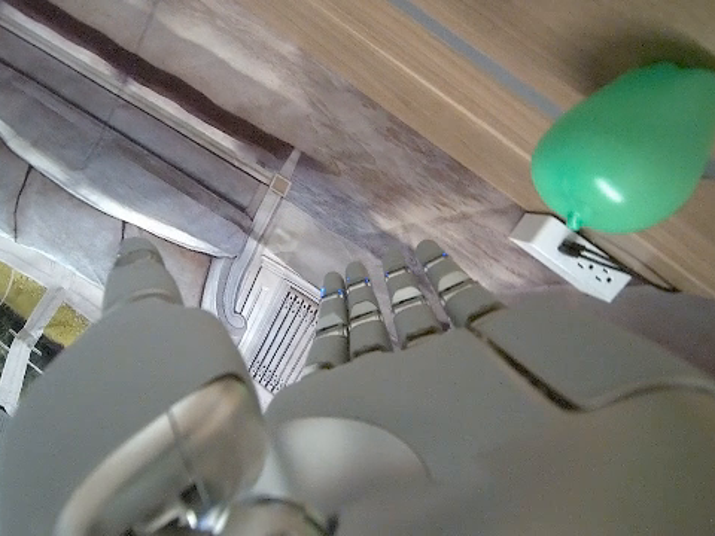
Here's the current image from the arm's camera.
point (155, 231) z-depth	20.6 inches
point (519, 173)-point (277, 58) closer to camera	point (519, 173)
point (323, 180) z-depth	20.6 inches
